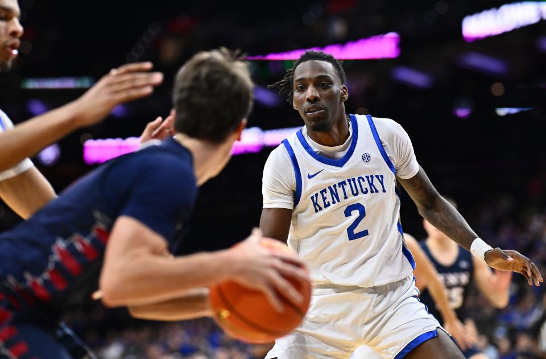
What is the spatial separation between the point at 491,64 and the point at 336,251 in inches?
717

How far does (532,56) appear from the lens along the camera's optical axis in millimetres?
19359

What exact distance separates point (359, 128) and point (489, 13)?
1596 centimetres

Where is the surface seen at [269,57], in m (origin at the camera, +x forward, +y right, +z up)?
(23.14, -0.11, 4.30)

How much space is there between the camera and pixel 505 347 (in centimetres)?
1180

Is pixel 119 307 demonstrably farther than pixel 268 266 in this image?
Yes

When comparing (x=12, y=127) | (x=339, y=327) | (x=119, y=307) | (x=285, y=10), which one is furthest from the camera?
(x=285, y=10)

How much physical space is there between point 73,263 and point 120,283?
0.36m

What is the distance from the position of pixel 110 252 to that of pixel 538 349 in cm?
634

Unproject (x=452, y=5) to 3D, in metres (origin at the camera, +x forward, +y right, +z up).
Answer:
(20.77, 5.68, 5.50)

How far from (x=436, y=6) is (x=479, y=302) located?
11.1 m

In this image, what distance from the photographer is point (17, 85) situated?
2319 cm

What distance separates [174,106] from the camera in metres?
2.71

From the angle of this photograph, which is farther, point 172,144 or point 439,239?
point 439,239

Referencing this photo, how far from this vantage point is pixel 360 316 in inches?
164

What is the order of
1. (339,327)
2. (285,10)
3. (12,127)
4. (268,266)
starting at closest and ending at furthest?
(268,266) < (12,127) < (339,327) < (285,10)

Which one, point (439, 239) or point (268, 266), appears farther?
point (439, 239)

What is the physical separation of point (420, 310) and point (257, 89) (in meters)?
23.3

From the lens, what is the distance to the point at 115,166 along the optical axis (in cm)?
254

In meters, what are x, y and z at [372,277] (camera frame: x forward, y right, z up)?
(4.20, 0.64, -0.63)

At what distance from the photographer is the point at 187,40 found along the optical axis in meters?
25.0

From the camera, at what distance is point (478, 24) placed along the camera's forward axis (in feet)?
63.9

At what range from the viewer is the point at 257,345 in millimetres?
15031
